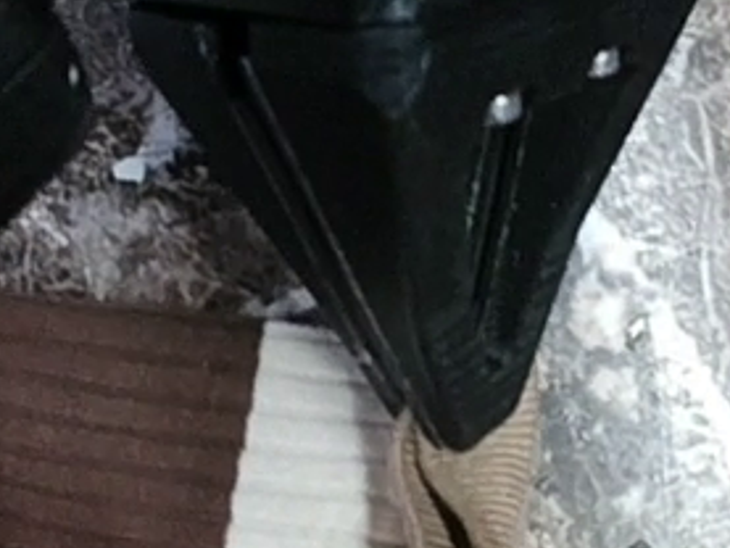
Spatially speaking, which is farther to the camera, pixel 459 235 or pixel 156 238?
pixel 156 238

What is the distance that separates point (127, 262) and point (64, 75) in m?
0.095

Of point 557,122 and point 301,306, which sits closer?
point 557,122

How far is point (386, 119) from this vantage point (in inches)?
3.32

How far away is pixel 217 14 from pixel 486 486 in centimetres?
8.3

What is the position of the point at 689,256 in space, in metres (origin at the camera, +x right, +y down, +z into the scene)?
(0.059, -0.002, 0.158)

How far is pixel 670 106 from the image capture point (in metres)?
0.163

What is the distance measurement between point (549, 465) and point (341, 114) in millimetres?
87

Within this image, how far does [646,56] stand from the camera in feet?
0.372

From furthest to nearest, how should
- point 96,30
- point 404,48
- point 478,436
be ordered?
point 96,30, point 478,436, point 404,48

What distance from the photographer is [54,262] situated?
15.7cm

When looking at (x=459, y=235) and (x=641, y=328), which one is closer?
(x=459, y=235)

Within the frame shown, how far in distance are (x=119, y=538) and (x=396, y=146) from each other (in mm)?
91

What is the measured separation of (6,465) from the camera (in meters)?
0.145

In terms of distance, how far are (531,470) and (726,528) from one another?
0.039 m

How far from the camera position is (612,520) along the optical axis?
0.492 ft

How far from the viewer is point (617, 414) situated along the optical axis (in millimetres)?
153

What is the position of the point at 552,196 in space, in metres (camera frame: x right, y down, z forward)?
(0.026, -0.011, 0.123)

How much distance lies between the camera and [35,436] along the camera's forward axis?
0.477 feet

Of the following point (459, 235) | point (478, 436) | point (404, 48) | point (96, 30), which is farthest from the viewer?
point (96, 30)

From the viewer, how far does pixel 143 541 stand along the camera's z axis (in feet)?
0.467

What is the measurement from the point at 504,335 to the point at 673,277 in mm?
45

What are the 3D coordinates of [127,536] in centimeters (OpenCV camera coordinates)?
(-3.9, 4.4, 14.3)
